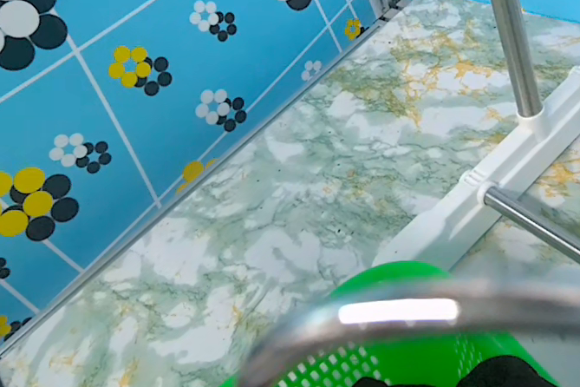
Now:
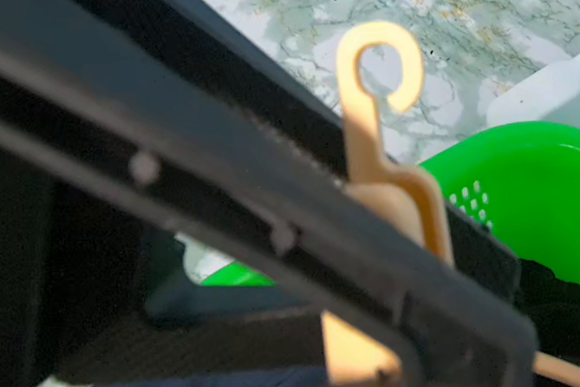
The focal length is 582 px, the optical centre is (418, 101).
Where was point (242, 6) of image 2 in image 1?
[187, 233]
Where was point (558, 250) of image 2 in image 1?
[429, 363]
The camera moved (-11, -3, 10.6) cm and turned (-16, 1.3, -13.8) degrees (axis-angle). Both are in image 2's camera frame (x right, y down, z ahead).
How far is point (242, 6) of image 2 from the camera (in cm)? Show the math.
Same point in image 1: (187, 233)
Lens distortion: small, but non-square pixels can throw off triangulation
Estimated depth: about 53.6 cm
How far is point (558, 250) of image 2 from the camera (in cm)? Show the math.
Same point in image 1: (429, 363)
Lens distortion: small, but non-square pixels can throw off triangulation
Estimated depth: about 33.5 cm
